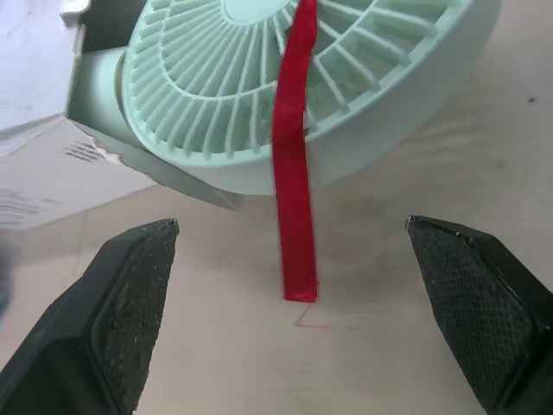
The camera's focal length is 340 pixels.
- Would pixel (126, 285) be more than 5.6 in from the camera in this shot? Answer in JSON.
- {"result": false}
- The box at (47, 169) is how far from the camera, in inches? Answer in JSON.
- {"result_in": 8.3}
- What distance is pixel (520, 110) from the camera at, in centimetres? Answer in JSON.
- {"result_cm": 12.5}
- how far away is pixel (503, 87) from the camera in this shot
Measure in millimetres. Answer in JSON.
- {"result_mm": 130}
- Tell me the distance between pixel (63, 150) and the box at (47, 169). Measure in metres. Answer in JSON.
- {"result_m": 0.033}
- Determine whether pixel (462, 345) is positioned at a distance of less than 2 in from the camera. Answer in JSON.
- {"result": false}
